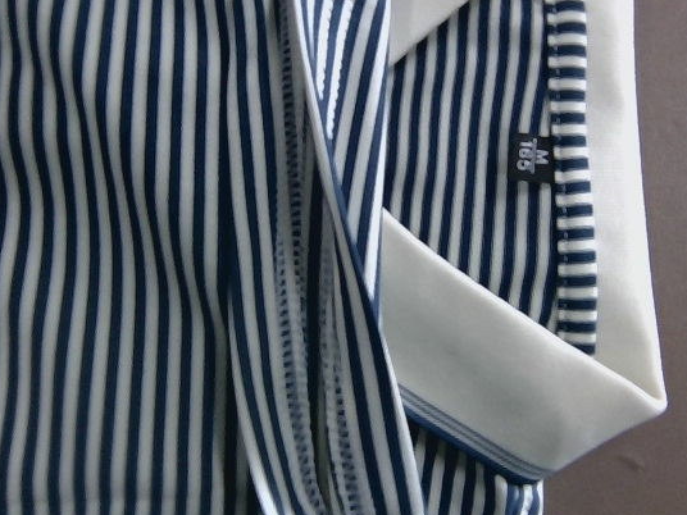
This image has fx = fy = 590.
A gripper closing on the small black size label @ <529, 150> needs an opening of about 1.3 centimeters.
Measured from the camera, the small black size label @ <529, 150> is 17.1 centimeters away.
